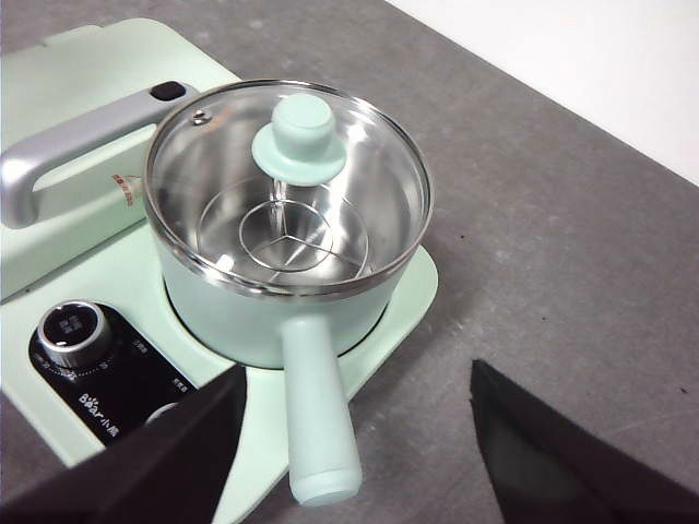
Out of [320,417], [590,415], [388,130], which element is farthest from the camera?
[590,415]

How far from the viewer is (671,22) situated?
0.51 meters

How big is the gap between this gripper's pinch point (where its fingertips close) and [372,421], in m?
0.24

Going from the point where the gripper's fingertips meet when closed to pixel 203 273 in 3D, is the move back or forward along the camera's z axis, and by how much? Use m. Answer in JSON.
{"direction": "forward", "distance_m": 0.111}

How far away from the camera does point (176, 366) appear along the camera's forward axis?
0.29 metres

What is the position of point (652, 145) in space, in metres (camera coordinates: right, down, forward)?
(0.356, -0.139, 0.599)

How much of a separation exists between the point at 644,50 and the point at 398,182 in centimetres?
42.4

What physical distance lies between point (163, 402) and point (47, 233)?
0.392ft

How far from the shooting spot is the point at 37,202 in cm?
28.3

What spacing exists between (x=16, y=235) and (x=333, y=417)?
20.8 cm

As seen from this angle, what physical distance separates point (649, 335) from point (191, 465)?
1.500ft

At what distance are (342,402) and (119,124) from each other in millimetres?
209

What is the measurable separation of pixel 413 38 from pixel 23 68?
46.9 centimetres

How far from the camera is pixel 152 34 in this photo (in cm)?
41.4

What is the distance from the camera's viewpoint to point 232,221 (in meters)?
0.30

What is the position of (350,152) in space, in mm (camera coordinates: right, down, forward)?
(-5, -69, 314)

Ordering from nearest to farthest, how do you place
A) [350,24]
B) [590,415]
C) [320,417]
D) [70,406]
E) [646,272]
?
[320,417] < [70,406] < [590,415] < [646,272] < [350,24]

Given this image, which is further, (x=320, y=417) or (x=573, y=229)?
(x=573, y=229)

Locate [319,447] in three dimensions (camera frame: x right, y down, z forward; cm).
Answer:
(-1.7, 8.1, 21.3)

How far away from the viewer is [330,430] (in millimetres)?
217

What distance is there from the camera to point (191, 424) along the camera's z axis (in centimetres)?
9.0

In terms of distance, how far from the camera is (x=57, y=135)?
10.89 inches

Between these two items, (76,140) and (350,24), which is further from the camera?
(350,24)

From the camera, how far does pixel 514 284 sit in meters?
0.45

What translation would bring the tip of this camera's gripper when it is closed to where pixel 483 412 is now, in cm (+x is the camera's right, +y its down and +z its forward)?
(2.7, 0.4, -1.3)

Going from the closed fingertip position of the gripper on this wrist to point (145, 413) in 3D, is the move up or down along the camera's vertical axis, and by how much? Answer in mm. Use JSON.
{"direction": "down", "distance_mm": 53}

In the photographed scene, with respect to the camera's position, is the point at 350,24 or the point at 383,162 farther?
the point at 350,24
